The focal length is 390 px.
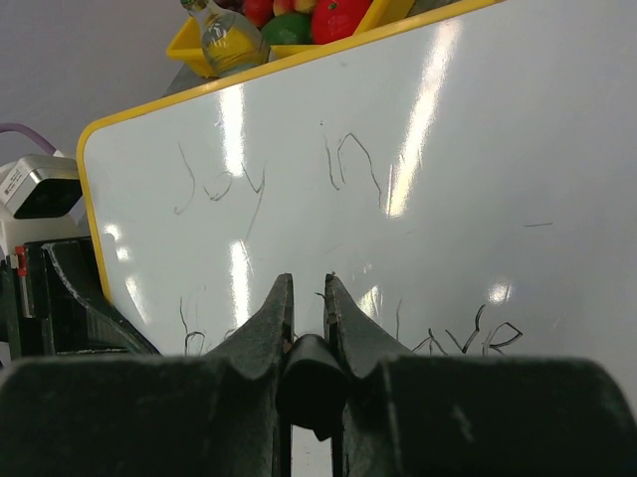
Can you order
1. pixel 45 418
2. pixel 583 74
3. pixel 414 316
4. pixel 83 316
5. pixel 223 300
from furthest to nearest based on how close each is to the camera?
1. pixel 83 316
2. pixel 223 300
3. pixel 414 316
4. pixel 583 74
5. pixel 45 418

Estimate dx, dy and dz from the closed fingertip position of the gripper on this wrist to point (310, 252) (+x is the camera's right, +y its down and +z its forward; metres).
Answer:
(-0.002, -0.010, 0.070)

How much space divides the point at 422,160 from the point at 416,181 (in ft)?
0.035

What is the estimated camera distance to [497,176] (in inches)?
7.15

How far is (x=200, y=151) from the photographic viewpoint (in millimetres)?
236

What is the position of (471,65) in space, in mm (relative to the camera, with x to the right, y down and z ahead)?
(72, -81, 179)

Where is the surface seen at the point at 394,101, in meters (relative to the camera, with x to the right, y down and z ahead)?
(0.039, -0.069, 0.194)

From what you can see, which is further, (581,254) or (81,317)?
(81,317)

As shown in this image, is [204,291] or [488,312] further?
[204,291]

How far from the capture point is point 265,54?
0.416 meters

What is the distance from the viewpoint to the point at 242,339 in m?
0.090

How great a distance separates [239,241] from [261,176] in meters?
0.042

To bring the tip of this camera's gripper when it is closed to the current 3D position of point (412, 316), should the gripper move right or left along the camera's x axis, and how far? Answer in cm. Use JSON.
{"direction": "right", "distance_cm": 5.2}

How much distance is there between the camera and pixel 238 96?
0.224m

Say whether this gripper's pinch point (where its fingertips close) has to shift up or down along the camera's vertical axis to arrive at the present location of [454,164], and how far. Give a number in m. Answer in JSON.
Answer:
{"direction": "up", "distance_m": 0.054}

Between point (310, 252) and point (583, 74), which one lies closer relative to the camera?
point (583, 74)

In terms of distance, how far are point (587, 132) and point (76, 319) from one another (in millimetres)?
325

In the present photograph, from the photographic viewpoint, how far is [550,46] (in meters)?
0.167

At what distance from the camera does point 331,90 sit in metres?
0.204

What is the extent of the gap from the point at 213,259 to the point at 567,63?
209 mm

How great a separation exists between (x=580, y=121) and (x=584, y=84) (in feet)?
0.050

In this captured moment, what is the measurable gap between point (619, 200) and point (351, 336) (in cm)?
14.9

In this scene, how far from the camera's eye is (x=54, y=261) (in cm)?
26.0

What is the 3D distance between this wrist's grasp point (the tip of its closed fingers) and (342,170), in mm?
81

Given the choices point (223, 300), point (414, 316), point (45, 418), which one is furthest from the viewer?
point (223, 300)

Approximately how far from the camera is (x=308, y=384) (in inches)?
3.22

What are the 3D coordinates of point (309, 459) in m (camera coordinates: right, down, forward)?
(-0.005, 0.137, 0.240)
